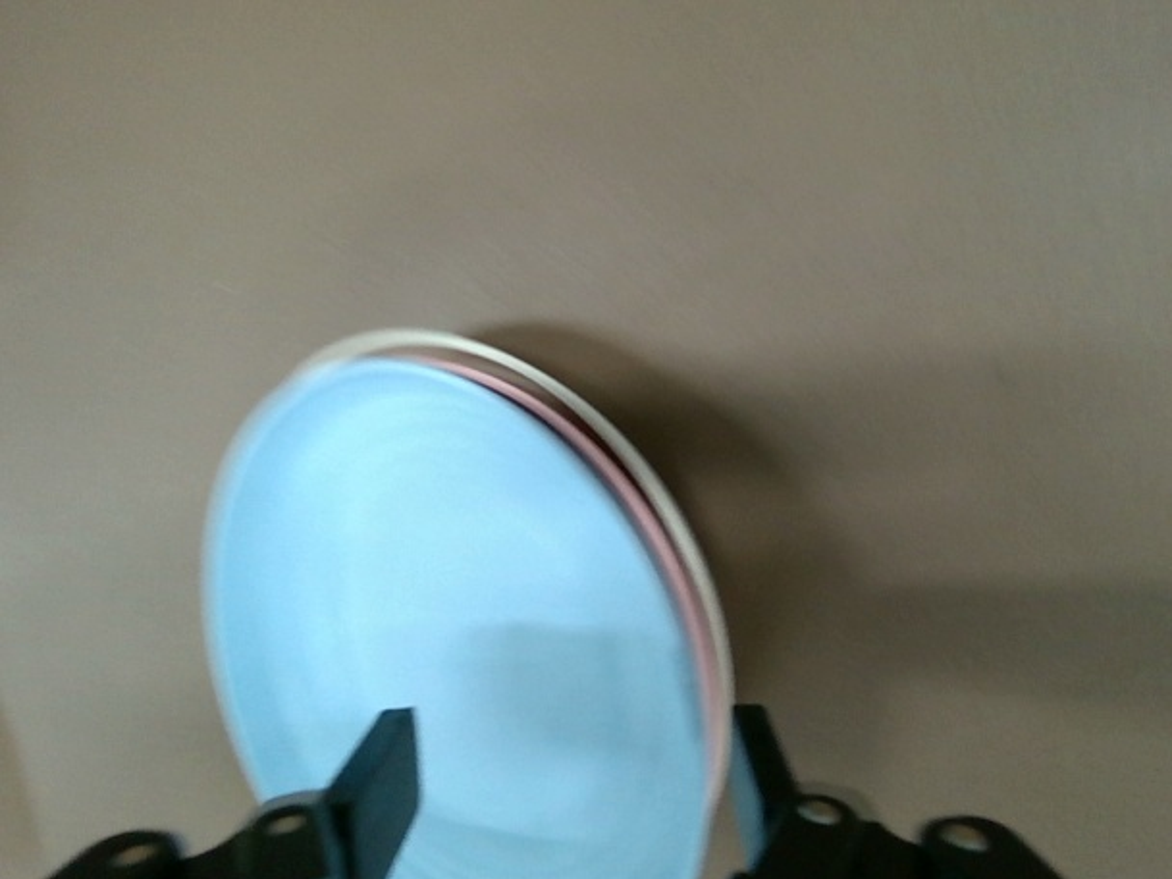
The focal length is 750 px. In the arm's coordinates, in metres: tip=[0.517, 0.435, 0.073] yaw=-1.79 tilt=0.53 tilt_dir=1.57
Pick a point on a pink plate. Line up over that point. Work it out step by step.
Pink plate: pixel (700, 631)
Going straight down, the gripper lands at: (660, 654)
Gap right in the picture ≈ 0.013 m
Gap up in the picture ≈ 0.012 m
Picture right, in the arm's axes = (cos(yaw), sin(yaw)) = (cos(-1.79), sin(-1.79)) = (-0.217, -0.976)
Picture up, in the arm's axes = (-sin(yaw), cos(yaw)) = (0.976, -0.217)
Move = gap right × picture right + gap up × picture up = 0.013 × (-0.217, -0.976) + 0.012 × (0.976, -0.217) = (0.009, -0.015) m
Target = tip + move = (0.517, 0.435) + (0.009, -0.015) = (0.526, 0.420) m
Distance to move = √(0.009² + (-0.015)²) = 0.017 m
Lined up to begin with (within 0.02 m)? 0.017 < 0.02, so yes
